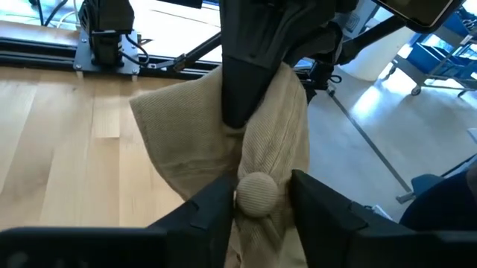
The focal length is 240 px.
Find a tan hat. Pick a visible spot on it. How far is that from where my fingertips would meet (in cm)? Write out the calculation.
Where the fingertips would meet: pixel (263, 178), depth: about 11.0 cm
Tan hat: pixel (197, 149), depth: about 13.3 cm
Forward = object depth - fingertip depth = 13.3 - 11.0 = 2.3 cm
Right of the fingertips: about -3.4 cm
Down from the fingertips: about -1.2 cm
Straight-line distance = sqrt(forward^2 + right^2 + down^2) = sqrt(2.3^2 + (-3.4)^2 + (-1.2)^2) = 4.3 cm
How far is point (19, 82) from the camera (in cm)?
46.0
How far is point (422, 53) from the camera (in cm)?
318.2
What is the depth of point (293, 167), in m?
0.110
